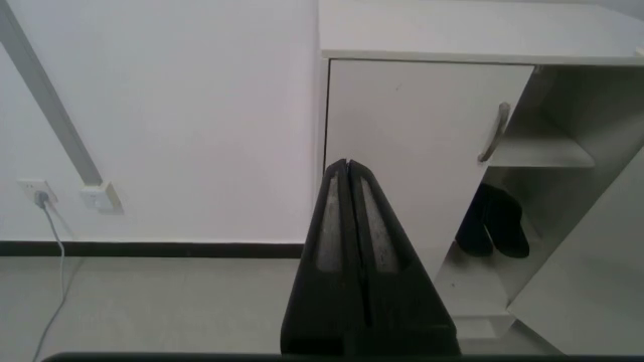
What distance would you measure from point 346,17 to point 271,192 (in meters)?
0.593

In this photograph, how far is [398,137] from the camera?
0.505 metres

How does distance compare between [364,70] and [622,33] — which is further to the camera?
[622,33]

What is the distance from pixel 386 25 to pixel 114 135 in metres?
0.755

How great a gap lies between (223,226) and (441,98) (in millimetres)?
852

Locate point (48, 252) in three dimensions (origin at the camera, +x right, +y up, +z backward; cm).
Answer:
(-98.2, -25.1, -117.7)

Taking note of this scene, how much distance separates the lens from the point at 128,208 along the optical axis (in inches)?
41.25

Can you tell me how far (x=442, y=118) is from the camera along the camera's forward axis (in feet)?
1.604

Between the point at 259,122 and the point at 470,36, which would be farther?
the point at 259,122

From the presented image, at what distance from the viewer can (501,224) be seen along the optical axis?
827 mm

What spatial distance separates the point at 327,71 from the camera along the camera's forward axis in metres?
0.424

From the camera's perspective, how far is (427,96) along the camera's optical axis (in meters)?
0.462

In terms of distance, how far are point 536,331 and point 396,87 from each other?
83.7 cm

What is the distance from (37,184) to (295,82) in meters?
0.854

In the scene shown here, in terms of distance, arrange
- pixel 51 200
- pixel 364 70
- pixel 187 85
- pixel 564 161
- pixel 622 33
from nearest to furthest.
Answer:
pixel 364 70 → pixel 622 33 → pixel 564 161 → pixel 187 85 → pixel 51 200

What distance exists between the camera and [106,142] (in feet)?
2.893

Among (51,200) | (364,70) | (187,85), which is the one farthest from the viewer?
(51,200)

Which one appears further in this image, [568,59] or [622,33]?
[622,33]

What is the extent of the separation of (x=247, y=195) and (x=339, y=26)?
0.641 metres

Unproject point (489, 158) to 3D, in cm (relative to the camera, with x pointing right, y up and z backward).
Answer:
(28.4, 4.3, -54.5)

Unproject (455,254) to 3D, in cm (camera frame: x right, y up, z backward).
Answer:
(43.8, -23.0, -105.4)

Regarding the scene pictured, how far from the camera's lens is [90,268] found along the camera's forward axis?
45.42 inches

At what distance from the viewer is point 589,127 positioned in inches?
26.94
